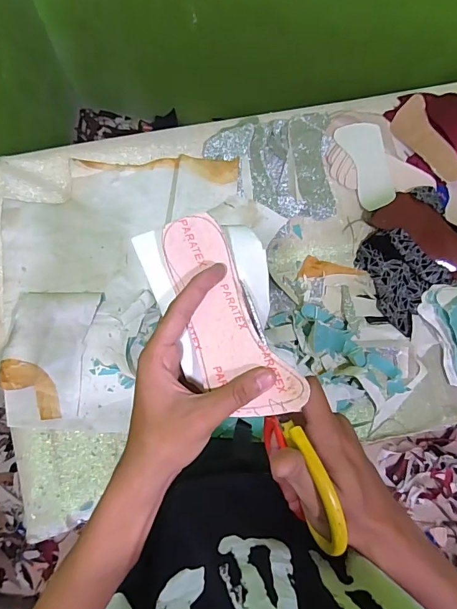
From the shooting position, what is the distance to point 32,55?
1.125 metres

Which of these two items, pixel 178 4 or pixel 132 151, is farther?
pixel 178 4

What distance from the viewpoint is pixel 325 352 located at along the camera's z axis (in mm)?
687

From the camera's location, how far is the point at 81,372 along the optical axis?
0.649m

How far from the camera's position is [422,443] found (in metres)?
1.429

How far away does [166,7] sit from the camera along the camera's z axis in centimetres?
104.7

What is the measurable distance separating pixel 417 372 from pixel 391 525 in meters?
0.456

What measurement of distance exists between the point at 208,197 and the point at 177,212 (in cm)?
5.8

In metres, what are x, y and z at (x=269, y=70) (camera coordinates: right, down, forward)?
(0.113, -0.645, 1.157)

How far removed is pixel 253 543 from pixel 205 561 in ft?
0.122

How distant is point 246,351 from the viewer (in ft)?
0.996

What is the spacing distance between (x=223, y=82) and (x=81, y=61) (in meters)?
0.469

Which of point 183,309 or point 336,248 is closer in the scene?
point 183,309

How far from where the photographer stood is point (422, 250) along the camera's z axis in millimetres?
702

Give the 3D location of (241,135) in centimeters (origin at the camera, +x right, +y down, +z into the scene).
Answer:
(2.3, -28.8, 70.9)

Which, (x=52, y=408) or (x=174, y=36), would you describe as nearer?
(x=52, y=408)

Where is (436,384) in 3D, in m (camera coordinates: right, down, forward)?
(0.363, 0.140, 0.700)

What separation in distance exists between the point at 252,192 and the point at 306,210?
4.07 inches

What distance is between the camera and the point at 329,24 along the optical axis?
1.045 metres

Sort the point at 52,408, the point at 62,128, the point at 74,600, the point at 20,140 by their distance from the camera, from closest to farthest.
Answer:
the point at 74,600 < the point at 52,408 < the point at 20,140 < the point at 62,128

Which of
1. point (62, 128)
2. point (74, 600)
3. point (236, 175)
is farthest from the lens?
point (62, 128)

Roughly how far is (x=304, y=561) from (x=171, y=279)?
0.770 ft

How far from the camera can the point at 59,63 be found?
4.162ft
